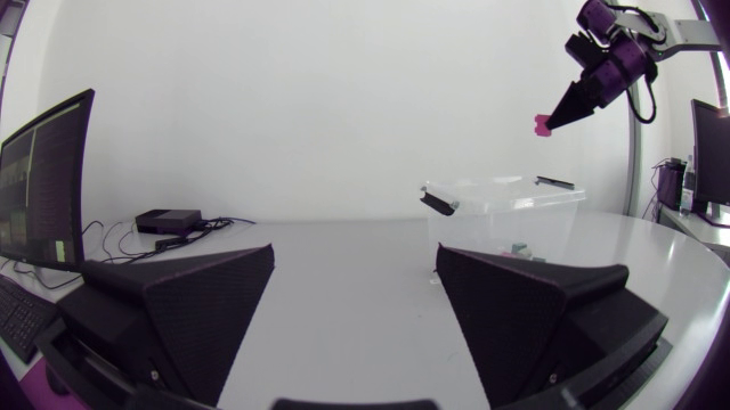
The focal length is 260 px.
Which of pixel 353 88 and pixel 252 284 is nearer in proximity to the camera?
pixel 252 284

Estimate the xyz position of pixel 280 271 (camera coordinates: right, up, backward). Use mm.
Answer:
(-151, -174, -490)

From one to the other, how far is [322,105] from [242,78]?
28.4 cm

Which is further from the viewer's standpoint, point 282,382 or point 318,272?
point 318,272

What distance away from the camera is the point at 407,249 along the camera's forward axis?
58.0 centimetres

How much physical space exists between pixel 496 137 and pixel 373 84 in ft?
1.46

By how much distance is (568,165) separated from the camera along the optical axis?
789 mm

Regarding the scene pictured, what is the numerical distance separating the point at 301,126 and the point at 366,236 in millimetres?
376

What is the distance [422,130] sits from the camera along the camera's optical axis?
76.4cm

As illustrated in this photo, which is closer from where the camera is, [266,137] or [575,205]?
[575,205]

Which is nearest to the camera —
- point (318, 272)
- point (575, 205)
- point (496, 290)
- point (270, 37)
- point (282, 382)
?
point (496, 290)

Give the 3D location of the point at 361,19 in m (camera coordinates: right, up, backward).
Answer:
(0.021, 0.524, -0.695)

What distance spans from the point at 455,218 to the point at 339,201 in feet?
1.63

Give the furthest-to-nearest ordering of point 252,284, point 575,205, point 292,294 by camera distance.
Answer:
1. point 292,294
2. point 575,205
3. point 252,284

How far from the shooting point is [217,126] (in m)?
0.75

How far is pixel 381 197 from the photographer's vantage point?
0.80 meters

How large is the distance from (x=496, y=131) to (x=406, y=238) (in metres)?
0.48

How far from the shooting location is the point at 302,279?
461 mm

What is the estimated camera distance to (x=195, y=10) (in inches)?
26.15

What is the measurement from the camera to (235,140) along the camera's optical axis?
76.1 cm

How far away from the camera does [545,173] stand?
2.603 ft

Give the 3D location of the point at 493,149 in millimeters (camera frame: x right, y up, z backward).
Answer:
(467, 122, -776)

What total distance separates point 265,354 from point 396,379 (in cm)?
16.3
